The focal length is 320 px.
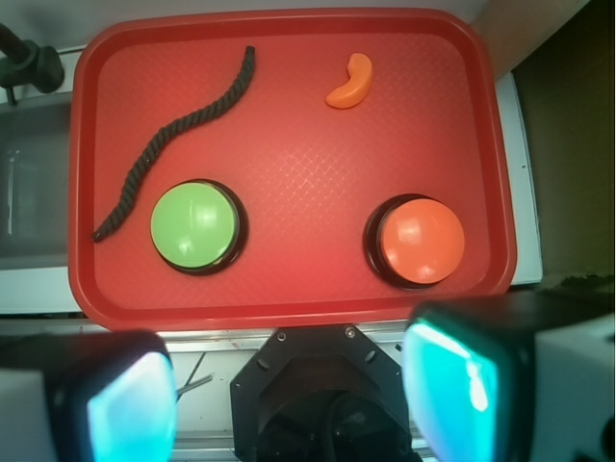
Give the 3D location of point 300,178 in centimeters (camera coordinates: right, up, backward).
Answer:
(0.8, 5.5, -30.4)

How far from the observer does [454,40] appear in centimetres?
31.7

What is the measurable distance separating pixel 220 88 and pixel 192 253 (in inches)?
6.60

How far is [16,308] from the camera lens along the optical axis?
1.009ft

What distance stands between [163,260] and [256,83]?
19.5 centimetres

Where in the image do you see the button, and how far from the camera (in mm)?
(194, 225), 265 mm

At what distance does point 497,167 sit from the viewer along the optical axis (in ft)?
0.99

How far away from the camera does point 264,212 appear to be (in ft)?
0.99

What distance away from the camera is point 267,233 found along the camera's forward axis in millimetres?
299

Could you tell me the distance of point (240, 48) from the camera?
31.3 cm

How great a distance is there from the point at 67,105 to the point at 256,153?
0.21 metres

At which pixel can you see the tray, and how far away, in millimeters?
(290, 289), 297 millimeters

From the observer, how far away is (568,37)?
0.26 metres

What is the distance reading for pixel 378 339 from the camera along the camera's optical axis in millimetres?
300

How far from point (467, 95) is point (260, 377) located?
1.123 ft

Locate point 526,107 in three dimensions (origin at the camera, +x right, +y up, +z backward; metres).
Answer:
(0.259, 0.142, -0.331)
